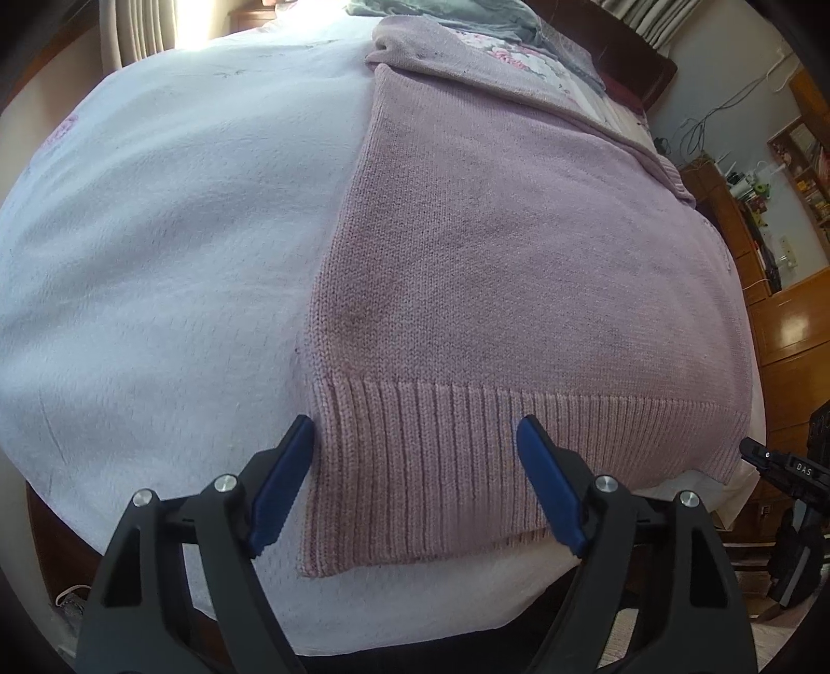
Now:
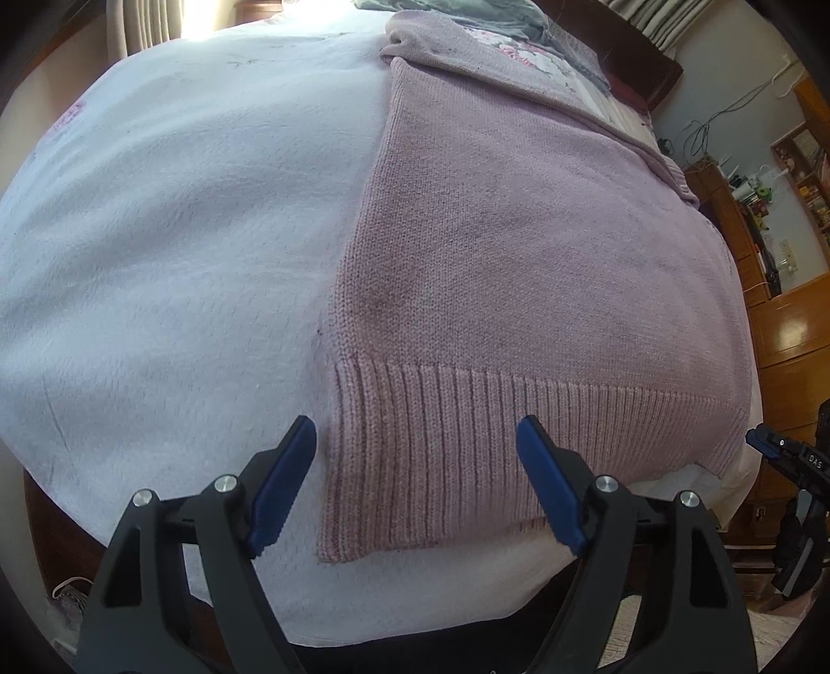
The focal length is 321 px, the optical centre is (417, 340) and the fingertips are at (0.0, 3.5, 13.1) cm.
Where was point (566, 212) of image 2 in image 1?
[555, 217]
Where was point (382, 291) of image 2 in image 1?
[359, 307]
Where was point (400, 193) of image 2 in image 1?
[379, 204]
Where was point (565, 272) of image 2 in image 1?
[553, 279]
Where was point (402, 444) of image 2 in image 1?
[380, 462]
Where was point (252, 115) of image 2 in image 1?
[234, 128]
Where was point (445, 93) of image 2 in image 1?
[429, 98]
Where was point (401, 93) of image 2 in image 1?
[383, 100]
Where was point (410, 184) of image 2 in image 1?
[389, 194]
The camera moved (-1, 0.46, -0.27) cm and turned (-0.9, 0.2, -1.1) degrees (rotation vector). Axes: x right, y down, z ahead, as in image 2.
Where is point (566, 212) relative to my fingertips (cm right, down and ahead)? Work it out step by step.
In image 1: (555, 217)
Lens distortion: too large to triangulate
Depth ≈ 20.1 cm
Right of the camera ≈ 10.9 cm
Down from the camera ≈ -9.3 cm
From the fingertips = (right, down, depth) − fingertips = (10.9, -9.3, 20.1) − (0.0, 3.5, 13.1) = (10.9, -12.8, 7.0) cm
Is that point where the fingertips would close? no
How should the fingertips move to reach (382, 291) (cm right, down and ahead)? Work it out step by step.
In image 1: (359, 307)
Lens distortion: small
Without the rotation = (359, 307) rotated by (0.9, -0.2, 1.1) degrees = (358, 301)
Disparity in x = 358 − 382 = -24 px
Pixels from centre = 358 − 417 = -59 px
Depth = (focal length × move right − pixels from centre × move ahead) / disparity = (321 × (-1) − (-59) × (-0.27)) / (-24) = (-321 − 15.93) / (-24) = -336.93 / (-24) = 14.0 cm
Right of the camera = (x − centre x) × depth / focal length = (382 − 417) × 14.0 / 321 = -1.5 cm
Down from the camera = (y − centre y) × depth / focal length = (291 − 340) × 14.0 / 321 = -2.1 cm
From the fingertips = (right, down, depth) − fingertips = (-1.5, -2.1, 14.0) − (0.0, 3.5, 13.1) = (-1.5, -5.6, 0.9) cm
Is that point where the fingertips would close? no
